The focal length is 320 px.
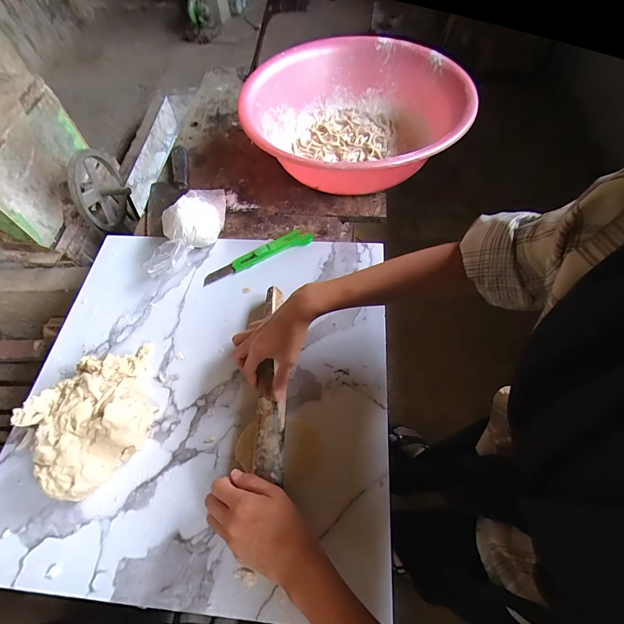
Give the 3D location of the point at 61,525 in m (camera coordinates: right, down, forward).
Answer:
(-0.293, 0.250, 0.380)

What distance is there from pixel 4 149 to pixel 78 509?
76.1cm

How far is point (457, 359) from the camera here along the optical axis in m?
1.31

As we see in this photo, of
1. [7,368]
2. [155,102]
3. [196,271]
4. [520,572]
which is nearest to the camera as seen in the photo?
[520,572]

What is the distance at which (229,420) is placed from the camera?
1.394ft

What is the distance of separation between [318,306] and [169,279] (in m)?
0.29

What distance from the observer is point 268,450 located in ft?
1.21

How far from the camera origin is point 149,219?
62.3 centimetres

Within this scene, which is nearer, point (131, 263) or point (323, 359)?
point (323, 359)

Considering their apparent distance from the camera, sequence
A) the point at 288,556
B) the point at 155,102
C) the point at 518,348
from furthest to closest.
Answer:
the point at 155,102 → the point at 518,348 → the point at 288,556

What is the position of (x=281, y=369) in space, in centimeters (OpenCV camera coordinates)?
(-3.6, 6.9, 38.6)

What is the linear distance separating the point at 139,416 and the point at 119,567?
6.28 inches

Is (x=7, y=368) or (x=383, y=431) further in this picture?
(x=7, y=368)

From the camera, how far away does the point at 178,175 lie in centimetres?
65.9

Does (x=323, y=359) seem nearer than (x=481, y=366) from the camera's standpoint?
Yes

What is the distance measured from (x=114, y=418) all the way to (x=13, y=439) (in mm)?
185

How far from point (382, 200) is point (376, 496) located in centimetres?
48.3

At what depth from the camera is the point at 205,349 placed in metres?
0.48

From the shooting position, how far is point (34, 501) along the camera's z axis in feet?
1.29

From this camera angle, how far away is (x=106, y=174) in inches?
35.71

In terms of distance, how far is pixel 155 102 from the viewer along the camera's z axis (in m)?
2.05

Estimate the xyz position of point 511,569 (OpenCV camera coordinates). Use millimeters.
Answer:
(219, 282, 356)

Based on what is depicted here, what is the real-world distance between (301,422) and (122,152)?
240.3 cm
